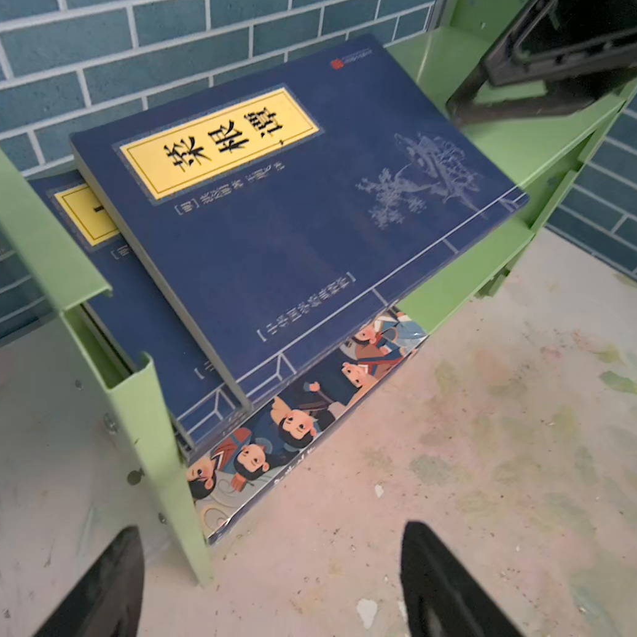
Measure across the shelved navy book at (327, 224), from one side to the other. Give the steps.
Actual size ≈ 13.2 cm
Edges: (223, 84), (389, 306)
Size in pixels = sqrt((389 - 223)^2 + (306 - 84)^2) = 277 px
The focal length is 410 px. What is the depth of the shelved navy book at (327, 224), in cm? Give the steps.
Depth = focal length * actual size / size in pixels = 410 * 13.2 / 277 = 19.5 cm
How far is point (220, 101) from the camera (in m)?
0.204
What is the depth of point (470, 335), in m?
0.556
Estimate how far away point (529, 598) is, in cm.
37.8
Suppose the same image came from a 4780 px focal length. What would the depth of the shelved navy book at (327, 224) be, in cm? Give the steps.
Depth = focal length * actual size / size in pixels = 4780 * 13.2 / 277 = 227.8 cm
